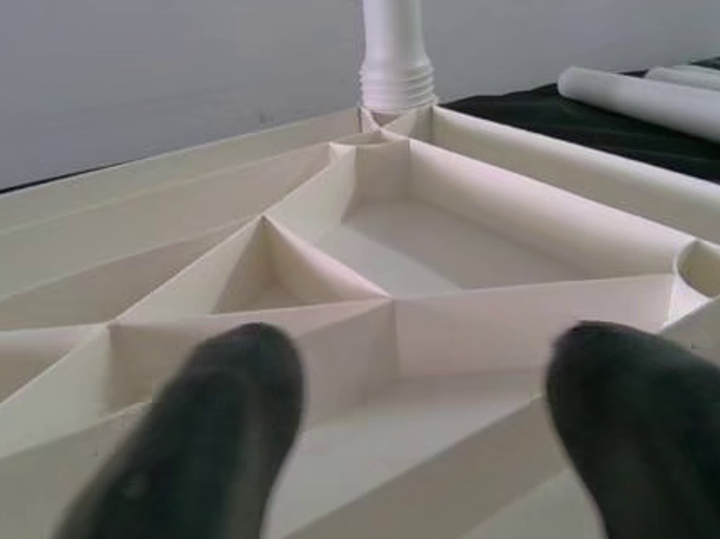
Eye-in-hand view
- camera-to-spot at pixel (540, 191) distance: 300 mm
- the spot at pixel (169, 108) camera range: 529 mm
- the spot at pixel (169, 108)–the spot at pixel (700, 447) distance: 517 mm
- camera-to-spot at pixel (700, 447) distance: 64 mm
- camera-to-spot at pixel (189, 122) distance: 538 mm
